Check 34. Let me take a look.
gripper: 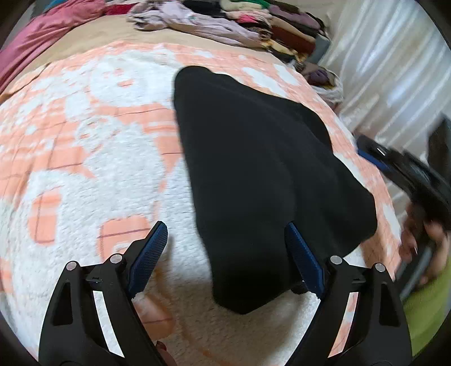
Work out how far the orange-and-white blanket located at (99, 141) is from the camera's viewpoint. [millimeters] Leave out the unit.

151

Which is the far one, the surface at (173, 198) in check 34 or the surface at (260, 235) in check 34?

surface at (173, 198) in check 34

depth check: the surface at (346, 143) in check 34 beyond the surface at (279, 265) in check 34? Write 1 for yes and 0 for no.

1

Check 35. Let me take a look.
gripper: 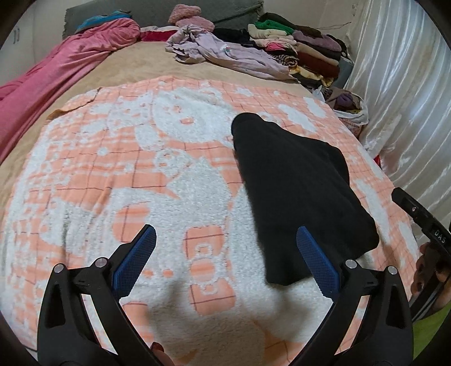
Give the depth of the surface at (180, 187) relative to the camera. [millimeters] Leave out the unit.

232

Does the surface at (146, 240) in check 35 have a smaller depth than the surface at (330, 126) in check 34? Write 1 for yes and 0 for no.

1

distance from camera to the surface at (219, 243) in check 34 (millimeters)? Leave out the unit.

113

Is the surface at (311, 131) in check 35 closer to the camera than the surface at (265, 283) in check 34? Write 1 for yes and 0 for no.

0

